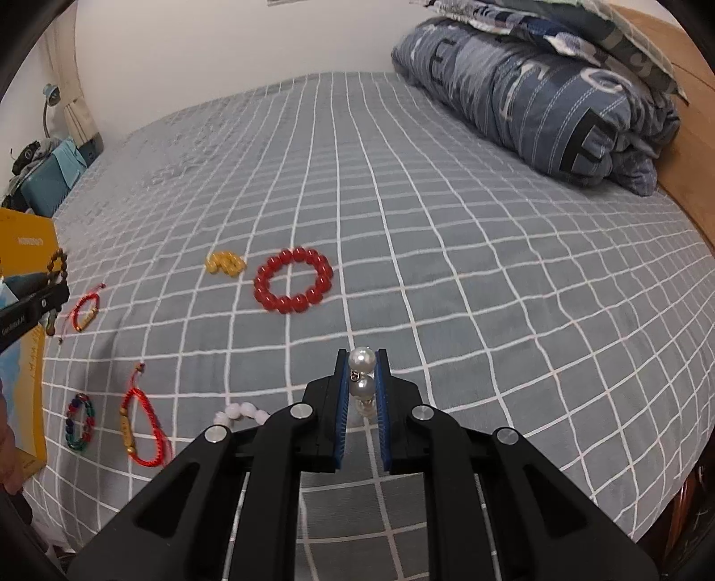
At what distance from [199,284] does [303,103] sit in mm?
714

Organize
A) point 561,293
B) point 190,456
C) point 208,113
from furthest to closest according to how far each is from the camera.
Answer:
point 208,113, point 561,293, point 190,456

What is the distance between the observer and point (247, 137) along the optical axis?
0.570 m

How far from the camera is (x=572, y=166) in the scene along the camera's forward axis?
0.326m

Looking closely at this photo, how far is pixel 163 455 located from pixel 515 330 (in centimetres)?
29.4

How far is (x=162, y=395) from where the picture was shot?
169 millimetres

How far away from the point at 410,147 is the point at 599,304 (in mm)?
410

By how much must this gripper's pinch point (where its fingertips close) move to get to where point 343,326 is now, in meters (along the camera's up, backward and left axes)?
(0.009, -0.084, 0.018)

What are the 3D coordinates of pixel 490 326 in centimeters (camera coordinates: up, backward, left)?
(-2.8, -20.4, -10.1)

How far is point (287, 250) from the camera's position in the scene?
0.266 metres

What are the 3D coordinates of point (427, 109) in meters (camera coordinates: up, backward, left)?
(0.519, -0.646, -0.178)

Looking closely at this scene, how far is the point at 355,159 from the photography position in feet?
1.398

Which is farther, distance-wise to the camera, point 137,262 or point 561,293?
point 137,262

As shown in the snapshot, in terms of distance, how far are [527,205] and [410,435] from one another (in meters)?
0.340

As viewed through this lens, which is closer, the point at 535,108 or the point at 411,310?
the point at 411,310

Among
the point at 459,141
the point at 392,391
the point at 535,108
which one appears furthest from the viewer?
the point at 459,141

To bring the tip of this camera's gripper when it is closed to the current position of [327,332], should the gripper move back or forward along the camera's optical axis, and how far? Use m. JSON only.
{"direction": "forward", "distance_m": 0.081}

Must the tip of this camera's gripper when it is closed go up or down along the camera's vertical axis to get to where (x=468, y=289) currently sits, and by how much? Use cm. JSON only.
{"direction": "up", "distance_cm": 3.8}

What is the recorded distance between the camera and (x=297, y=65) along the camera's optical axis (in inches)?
30.74

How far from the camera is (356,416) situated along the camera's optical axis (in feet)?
0.560

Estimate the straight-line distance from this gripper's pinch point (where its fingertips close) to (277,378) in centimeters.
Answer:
9.1

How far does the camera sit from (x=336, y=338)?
0.677 ft

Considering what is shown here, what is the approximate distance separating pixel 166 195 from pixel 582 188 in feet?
2.555

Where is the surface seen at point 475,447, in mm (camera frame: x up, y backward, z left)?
(-44, -64, -31)

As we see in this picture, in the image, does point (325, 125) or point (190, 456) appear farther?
point (325, 125)

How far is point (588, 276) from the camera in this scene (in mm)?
223

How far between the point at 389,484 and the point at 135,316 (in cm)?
28.8
